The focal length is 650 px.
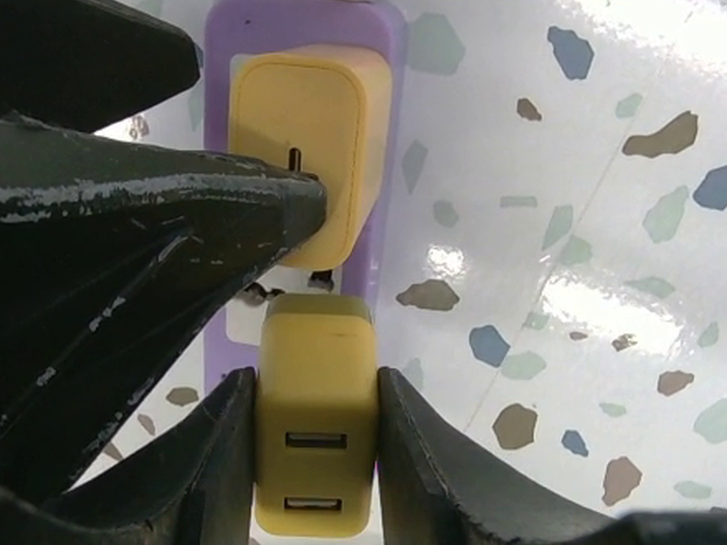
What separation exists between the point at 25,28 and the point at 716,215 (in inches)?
7.09

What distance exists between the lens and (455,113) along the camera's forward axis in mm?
192

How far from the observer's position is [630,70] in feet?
0.592

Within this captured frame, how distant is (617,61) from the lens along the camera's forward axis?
18.0 cm

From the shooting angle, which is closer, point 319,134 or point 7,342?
point 7,342

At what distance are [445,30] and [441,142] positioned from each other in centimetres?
3.1

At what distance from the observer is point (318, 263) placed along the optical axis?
0.443ft

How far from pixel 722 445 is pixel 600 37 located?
0.445 feet

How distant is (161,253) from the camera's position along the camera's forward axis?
0.095 meters

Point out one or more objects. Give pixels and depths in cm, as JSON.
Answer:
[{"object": "yellow USB charger", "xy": [313, 445], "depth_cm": 12.7}, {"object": "seated plug", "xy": [301, 131], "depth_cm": 12.7}]

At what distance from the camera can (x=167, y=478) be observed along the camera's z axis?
8.2 cm

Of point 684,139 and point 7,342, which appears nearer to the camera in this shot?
point 7,342

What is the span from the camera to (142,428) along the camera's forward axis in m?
0.255

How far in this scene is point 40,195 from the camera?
6.7 centimetres

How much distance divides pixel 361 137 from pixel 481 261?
9.2cm

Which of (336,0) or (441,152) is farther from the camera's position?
(441,152)

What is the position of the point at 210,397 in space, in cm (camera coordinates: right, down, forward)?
(-2.8, 2.3, 11.7)

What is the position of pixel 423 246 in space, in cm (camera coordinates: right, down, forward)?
(1.9, -0.8, 20.8)
